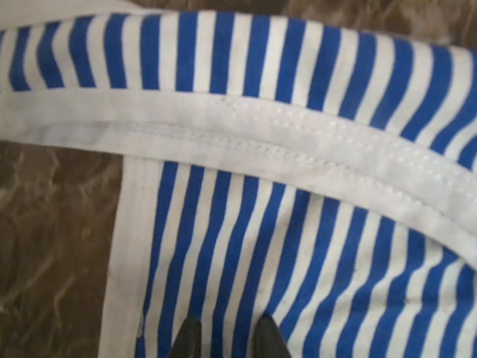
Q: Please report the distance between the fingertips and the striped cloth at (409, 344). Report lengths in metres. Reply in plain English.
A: The separation between the fingertips and the striped cloth at (409, 344) measures 0.059 m.
